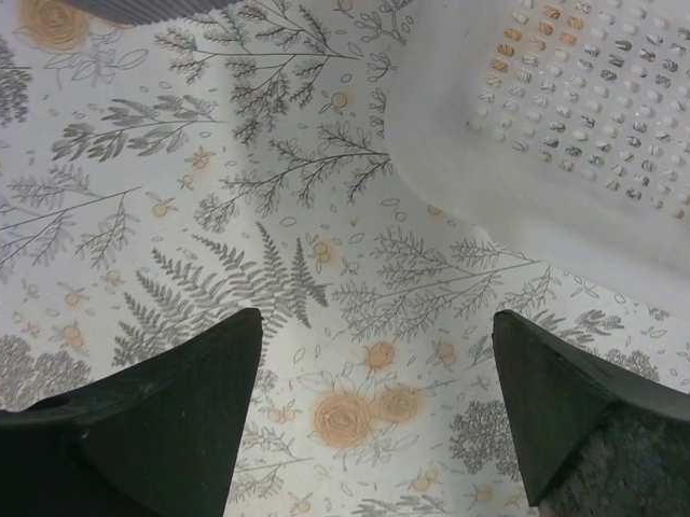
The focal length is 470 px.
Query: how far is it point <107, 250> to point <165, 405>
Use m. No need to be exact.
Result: It's about 0.26m.
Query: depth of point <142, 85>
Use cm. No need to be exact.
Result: Depth: 29cm.
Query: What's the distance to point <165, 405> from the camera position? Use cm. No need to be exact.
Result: 9cm from the camera.
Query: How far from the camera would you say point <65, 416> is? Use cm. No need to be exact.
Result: It's 7cm away.
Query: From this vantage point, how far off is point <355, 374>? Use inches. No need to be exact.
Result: 13in from the camera.
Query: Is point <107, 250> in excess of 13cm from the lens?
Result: yes
